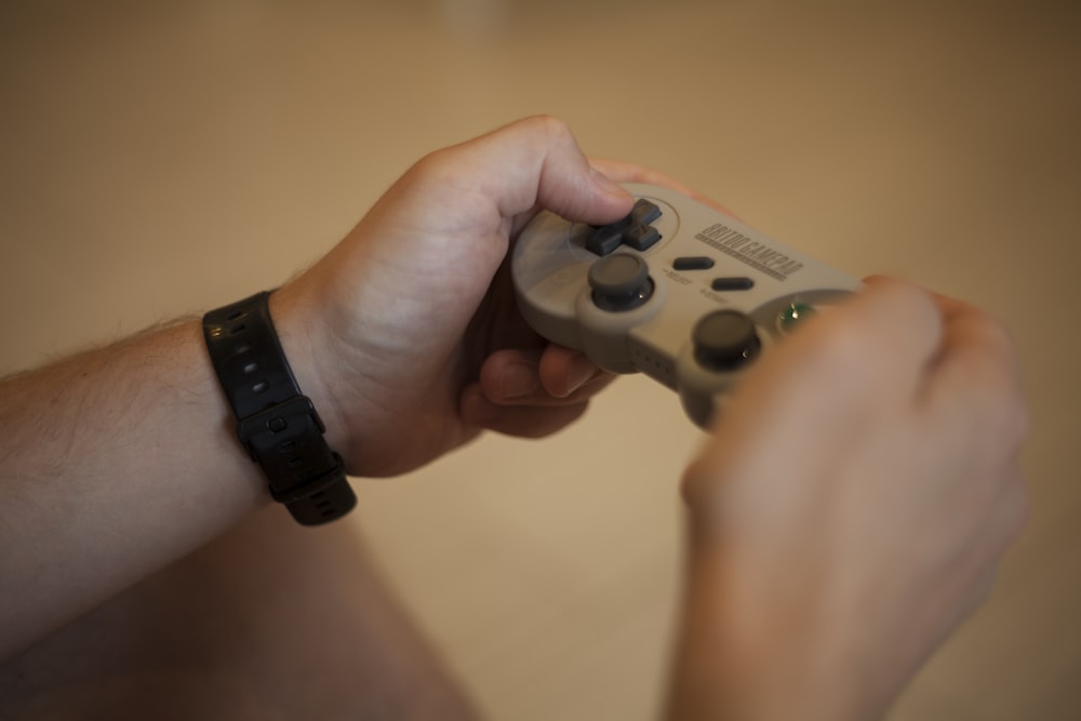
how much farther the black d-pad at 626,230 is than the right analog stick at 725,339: 6.7 centimeters
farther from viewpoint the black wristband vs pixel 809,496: the black wristband
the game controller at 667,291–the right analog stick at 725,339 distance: 4.5 centimeters
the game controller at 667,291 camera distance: 42.2 centimeters
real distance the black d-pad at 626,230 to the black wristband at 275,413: 12.1 centimeters
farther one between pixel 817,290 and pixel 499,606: pixel 499,606
